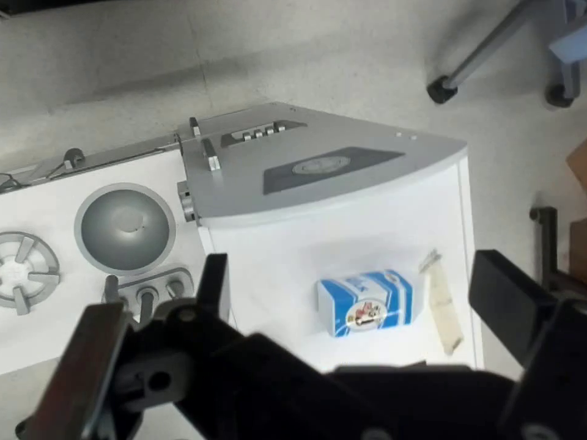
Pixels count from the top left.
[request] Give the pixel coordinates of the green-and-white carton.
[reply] not in the image
